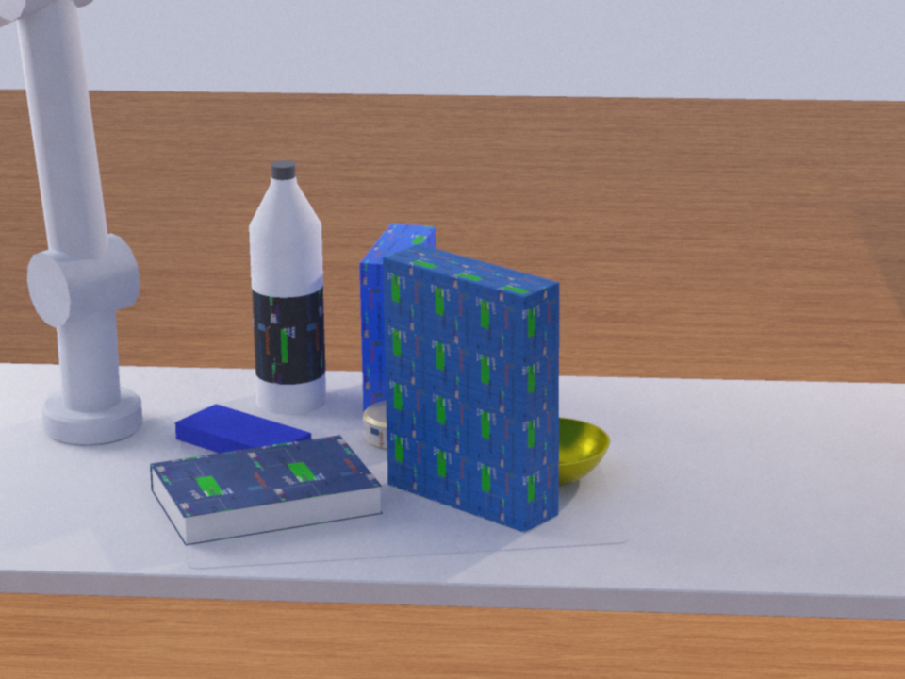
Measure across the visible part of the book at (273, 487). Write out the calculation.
Physical size ≈ 24.2 cm
Opposite edges: (160, 505), (370, 473)
Size in pixels = √((370 − 160)² + (505 − 473)²) = 212 px
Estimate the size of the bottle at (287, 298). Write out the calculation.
Physical size ≈ 31.8 cm
Opposite edges: (282, 160), (292, 414)
Size in pixels = √((292 − 282)² + (414 − 160)²) = 254 px
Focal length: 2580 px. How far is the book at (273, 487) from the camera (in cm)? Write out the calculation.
Depth = focal length × physical size ÷ size in pixels = 2580 × 24.2 ÷ 212 = 294.5 cm
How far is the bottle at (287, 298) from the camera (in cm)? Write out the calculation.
Depth = focal length × physical size ÷ size in pixels = 2580 × 31.8 ÷ 254 = 323.0 cm
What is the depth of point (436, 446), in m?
2.92
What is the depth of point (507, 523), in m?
2.88
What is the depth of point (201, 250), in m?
6.27
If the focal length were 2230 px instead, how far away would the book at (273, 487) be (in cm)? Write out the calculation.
Depth = focal length × physical size ÷ size in pixels = 2230 × 24.2 ÷ 212 = 254.6 cm
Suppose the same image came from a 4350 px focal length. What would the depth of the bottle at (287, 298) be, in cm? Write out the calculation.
Depth = focal length × physical size ÷ size in pixels = 4350 × 31.8 ÷ 254 = 544.6 cm
